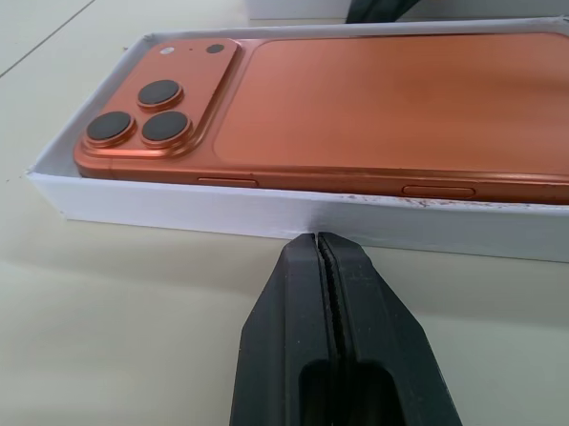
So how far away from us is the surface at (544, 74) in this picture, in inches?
Measured from the camera, the surface at (544, 74) is 4.6 inches away.
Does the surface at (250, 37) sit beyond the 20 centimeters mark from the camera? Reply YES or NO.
NO.
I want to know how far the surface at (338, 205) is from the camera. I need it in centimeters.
Along the camera's viewing axis, the surface at (338, 205) is 9.4 centimeters out.
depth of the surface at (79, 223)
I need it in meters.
The camera sees the surface at (79, 223) at a depth of 0.130 meters.
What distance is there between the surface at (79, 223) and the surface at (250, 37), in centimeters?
Measured in 3D, the distance from the surface at (79, 223) to the surface at (250, 37) is 10.0 centimeters.
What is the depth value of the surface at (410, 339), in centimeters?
Relative to the camera, the surface at (410, 339) sits at a depth of 6.2 centimeters.
